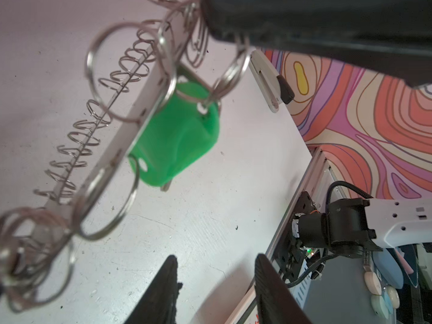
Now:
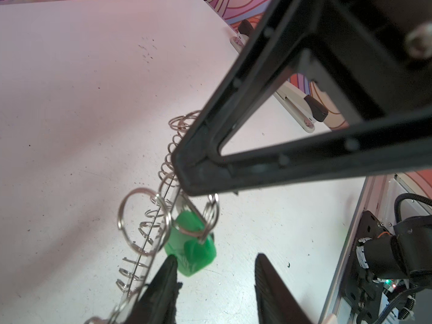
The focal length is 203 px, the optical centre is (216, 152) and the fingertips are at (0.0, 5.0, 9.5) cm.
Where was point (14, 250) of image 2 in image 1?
out of view
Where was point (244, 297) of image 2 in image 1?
[192, 252]
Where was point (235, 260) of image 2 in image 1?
[189, 216]
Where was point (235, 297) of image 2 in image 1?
[183, 251]
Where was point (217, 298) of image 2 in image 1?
[166, 251]
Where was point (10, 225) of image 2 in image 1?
out of view
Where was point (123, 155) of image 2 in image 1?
[71, 75]
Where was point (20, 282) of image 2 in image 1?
out of view
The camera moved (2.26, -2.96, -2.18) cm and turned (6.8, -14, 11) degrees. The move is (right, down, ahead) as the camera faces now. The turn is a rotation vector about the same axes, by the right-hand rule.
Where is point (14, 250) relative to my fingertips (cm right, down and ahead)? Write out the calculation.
Same point in image 1: out of view, so can't triangulate
Depth ≈ 21.6 cm
Right of the camera ≈ -21.5 cm
Down from the camera ≈ 9.8 cm
Offset = (right, down, depth) − fingertips = (-21.5, 9.8, 21.6) − (0.0, 5.0, 9.5) = (-21.5, 4.8, 12.1) cm
Between the fingers? no
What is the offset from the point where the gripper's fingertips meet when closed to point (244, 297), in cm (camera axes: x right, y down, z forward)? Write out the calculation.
Same point in image 1: (192, 252)
Lens distortion: small
Corrected for the turn = (192, 252) rotated by (-6.8, 14, -11) degrees = (265, 284)
Parallax in x = 265 − 244 = 21 px
Pixels from centre = 265 − 216 = 49 px
Depth = (focal length × move right − pixels from centre × move ahead) / parallax = (203 × 2.26 − 49 × (-2.18)) / 21 = (458.78 − (-106.82)) / 21 = 565.6 / 21 = 26.9 cm
Right of the camera ≈ 3.8 cm
Down from the camera ≈ 18.0 cm
Offset = (right, down, depth) − fingertips = (3.8, 18.0, 26.9) − (0.0, 5.0, 9.5) = (3.8, 13.0, 17.4) cm
Between the fingers? no
